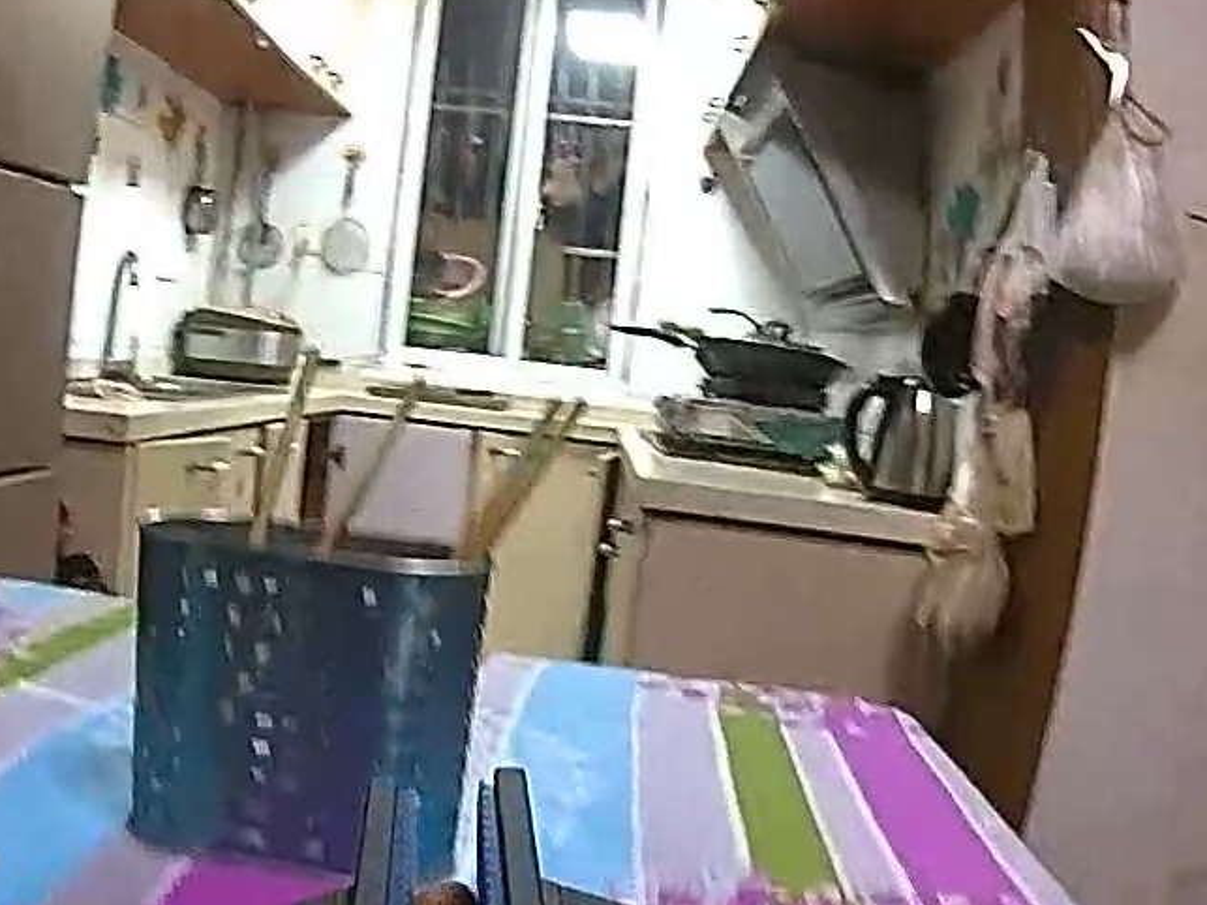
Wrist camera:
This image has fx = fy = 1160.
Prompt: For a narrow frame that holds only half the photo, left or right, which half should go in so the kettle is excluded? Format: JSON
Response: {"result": "left"}

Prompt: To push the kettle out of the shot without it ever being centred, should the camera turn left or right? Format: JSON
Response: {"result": "left"}

